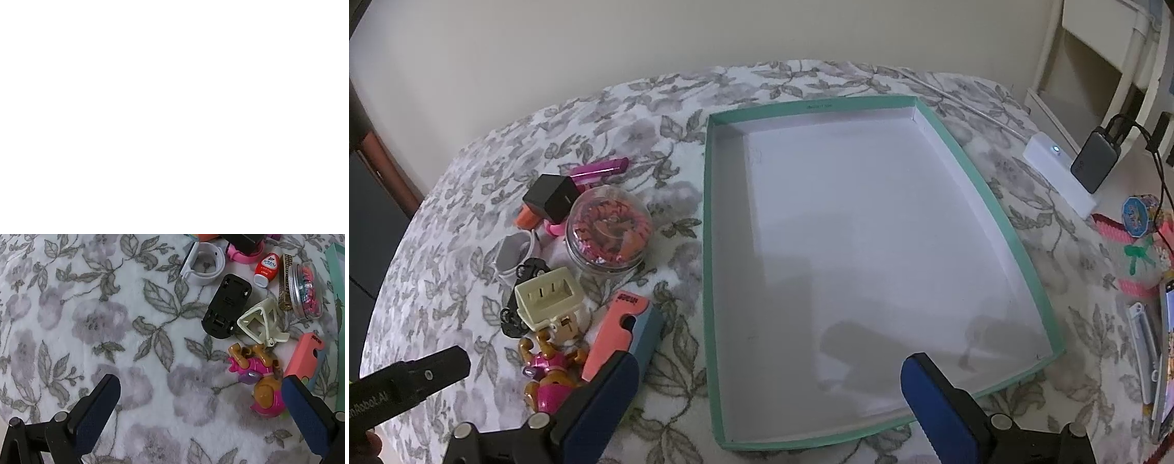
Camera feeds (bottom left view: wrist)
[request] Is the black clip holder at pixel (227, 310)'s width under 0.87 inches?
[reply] nope
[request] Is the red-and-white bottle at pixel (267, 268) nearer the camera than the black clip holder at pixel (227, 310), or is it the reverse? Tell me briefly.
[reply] The black clip holder, it seems.
